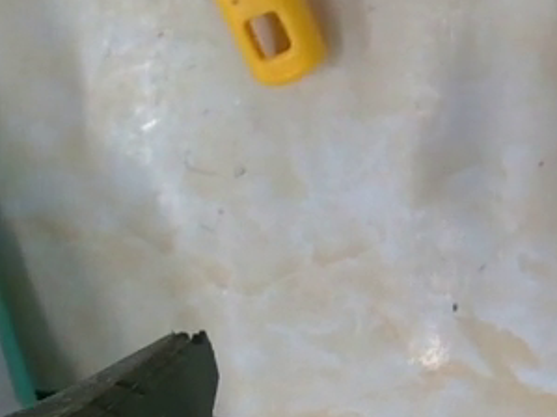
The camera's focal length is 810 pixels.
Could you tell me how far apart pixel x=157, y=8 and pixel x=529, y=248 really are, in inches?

5.6 inches

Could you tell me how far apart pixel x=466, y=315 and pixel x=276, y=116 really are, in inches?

3.5 inches

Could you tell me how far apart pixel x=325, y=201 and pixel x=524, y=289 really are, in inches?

2.8 inches

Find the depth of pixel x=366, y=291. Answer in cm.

27.2 centimeters

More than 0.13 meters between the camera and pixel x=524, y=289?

Yes

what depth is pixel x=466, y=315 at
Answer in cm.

26.2 centimeters

